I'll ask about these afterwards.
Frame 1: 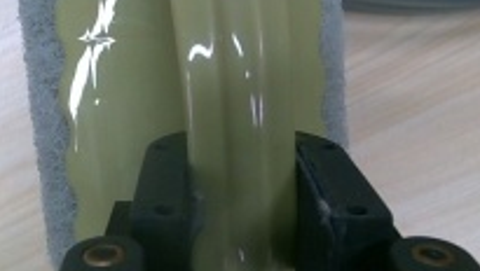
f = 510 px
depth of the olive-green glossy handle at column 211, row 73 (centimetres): 9.0
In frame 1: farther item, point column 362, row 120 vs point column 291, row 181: point column 362, row 120
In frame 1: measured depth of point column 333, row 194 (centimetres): 8.3
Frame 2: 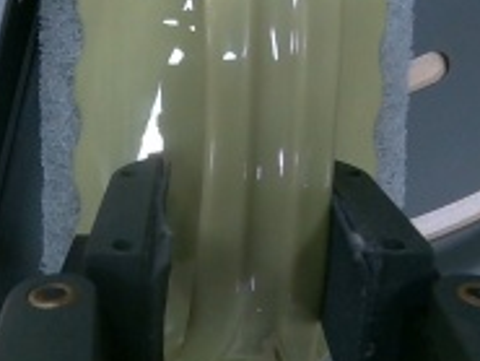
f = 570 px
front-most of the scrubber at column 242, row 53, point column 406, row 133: scrubber at column 242, row 53
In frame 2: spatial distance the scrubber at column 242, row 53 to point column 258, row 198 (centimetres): 2.3
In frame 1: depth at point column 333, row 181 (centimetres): 8.8
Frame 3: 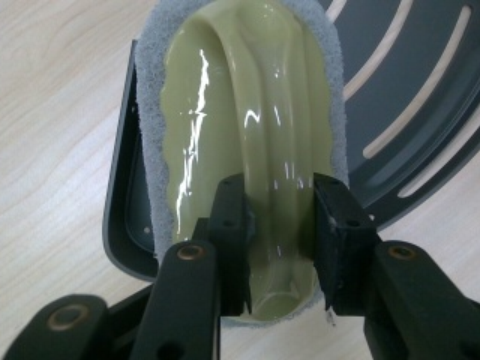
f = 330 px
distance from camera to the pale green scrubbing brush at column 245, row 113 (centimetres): 9.0
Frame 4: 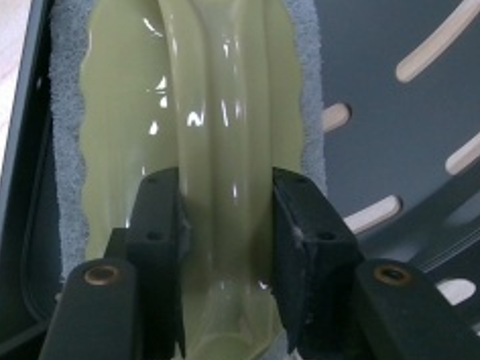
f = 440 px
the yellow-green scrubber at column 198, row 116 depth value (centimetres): 9.0
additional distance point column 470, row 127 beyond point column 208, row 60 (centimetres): 8.6
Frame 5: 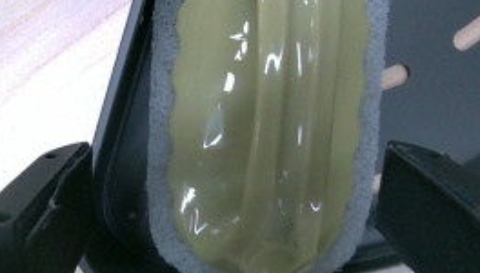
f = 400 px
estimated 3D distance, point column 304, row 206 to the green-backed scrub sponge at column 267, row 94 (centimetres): 3.5
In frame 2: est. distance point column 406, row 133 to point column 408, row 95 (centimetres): 1.0
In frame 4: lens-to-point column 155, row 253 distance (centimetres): 7.4
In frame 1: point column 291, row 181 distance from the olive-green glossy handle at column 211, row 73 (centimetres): 2.5
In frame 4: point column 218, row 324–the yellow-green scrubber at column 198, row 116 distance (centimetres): 4.5
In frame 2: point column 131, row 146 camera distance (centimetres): 9.5
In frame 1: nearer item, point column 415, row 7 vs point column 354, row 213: point column 354, row 213
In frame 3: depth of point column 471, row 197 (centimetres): 22.4
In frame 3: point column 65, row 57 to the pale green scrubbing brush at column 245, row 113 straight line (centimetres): 16.1
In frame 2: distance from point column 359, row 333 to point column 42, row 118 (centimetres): 7.8
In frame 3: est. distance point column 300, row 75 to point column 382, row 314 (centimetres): 6.6
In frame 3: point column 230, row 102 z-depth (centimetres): 9.9
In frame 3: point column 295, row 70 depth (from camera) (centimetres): 9.4
